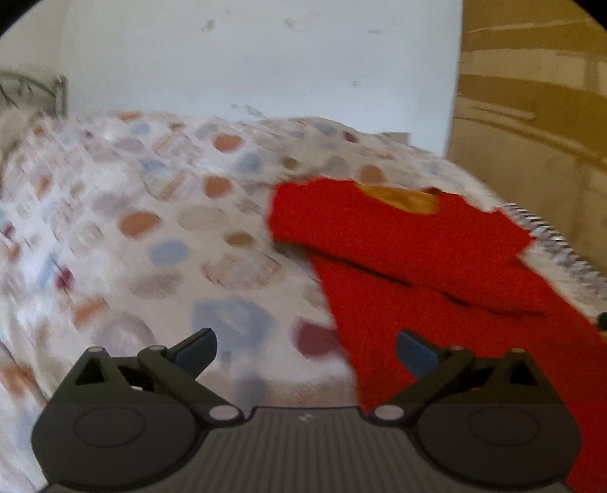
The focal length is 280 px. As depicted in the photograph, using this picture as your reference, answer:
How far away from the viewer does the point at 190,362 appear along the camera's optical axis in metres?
0.10

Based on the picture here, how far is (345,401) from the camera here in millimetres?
174

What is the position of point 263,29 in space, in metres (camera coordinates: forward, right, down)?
(1.012, -0.216, -1.139)

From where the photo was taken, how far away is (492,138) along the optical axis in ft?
3.41

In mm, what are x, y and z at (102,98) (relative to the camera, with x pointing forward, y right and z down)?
(1023, -1112, -889)

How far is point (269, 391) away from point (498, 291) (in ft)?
0.87

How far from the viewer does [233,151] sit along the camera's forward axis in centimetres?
47.7

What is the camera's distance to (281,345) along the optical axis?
209 mm

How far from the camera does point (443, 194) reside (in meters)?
0.51

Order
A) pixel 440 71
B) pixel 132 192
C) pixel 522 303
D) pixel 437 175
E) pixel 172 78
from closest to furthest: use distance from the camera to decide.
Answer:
pixel 522 303, pixel 132 192, pixel 437 175, pixel 172 78, pixel 440 71

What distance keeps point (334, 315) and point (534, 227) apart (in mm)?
754

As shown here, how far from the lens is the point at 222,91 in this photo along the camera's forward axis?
3.803 ft

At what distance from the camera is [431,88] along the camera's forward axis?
1.24 m

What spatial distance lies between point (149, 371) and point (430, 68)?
172.3 cm

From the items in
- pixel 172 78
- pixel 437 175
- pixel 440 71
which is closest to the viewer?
pixel 437 175

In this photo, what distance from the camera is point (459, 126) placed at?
1275 mm

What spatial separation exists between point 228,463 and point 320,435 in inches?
0.80

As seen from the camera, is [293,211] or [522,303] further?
[293,211]

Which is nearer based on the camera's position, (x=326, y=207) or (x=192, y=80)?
(x=326, y=207)

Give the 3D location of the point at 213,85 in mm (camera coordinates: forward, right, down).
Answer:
(1135, -465, -874)

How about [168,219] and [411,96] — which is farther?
[411,96]

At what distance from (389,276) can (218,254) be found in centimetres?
18.4

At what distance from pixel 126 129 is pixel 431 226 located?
643 mm
